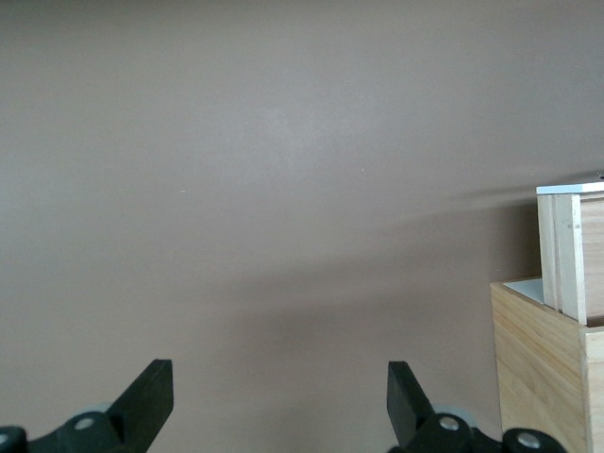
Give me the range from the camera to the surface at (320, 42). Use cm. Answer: 54.4
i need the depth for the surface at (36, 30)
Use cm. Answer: 55.0
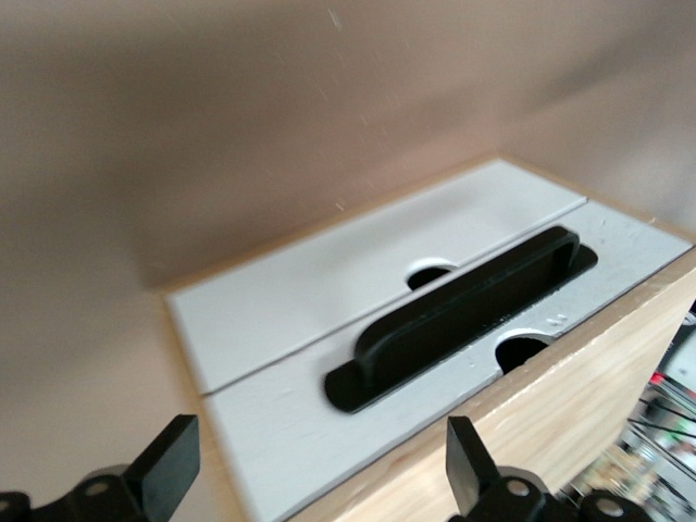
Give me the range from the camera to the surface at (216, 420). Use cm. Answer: 22.1
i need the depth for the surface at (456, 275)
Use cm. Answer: 28.9
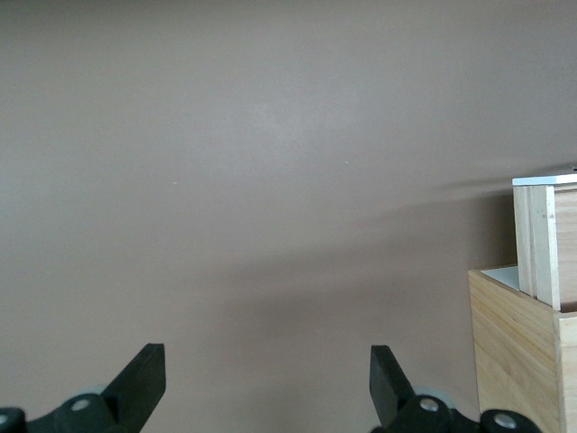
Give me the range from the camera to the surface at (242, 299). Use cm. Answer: 59.9
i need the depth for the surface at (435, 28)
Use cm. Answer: 54.1
